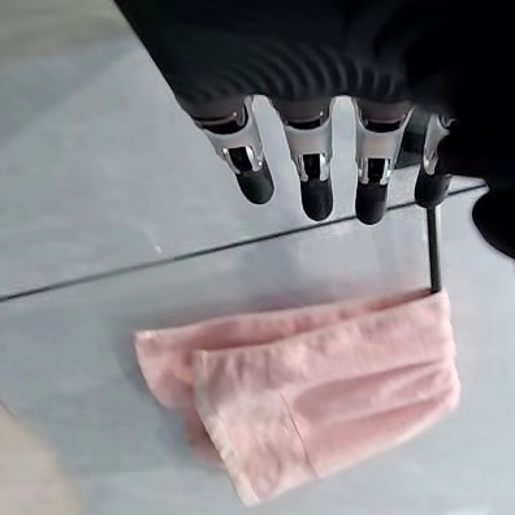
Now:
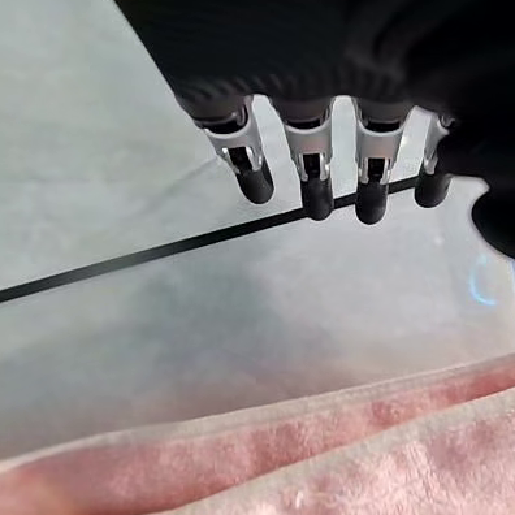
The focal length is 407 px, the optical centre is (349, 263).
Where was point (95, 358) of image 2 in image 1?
[216, 285]
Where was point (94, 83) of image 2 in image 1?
[220, 167]
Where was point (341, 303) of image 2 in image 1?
[328, 265]
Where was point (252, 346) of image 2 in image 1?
[287, 282]
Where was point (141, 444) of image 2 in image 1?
[246, 322]
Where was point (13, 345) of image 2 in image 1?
[180, 279]
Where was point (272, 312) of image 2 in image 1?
[296, 268]
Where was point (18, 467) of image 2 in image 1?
[197, 330]
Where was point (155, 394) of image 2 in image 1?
[242, 300]
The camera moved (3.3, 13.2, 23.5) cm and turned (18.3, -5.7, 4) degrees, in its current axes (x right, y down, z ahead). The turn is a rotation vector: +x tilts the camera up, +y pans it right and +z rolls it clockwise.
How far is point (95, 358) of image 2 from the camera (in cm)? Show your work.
Match in image 1: (216, 285)
Lens distortion: small
Corrected for the turn = (216, 285) rotated by (-18.3, 5.7, -4) degrees = (258, 428)
Shift in x = 258 − 95 = 163 px
Pixels from centre = 258 − 349 = -91 px
Depth = (focal length × move right − pixels from centre × move ahead) ÷ shift = (407 × 3.3 − (-91) × 23.5) ÷ 163 = (1343.1 − (-2138.5)) ÷ 163 = 3481.6 ÷ 163 = 21.4 cm
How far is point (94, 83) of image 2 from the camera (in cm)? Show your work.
Match in image 1: (220, 167)
Lens distortion: small
Corrected for the turn = (220, 167) rotated by (-18.3, 5.7, -4) degrees = (264, 307)
Shift in y = 307 − 83 = 224 px
Pixels from centre = 307 − 263 = 44 px
Depth = (focal length × move down − pixels from centre × move ahead) ÷ shift = (407 × 13.2 − 44 × 23.5) ÷ 224 = (5372.4 − 1034) ÷ 224 = 4338.4 ÷ 224 = 19.4 cm
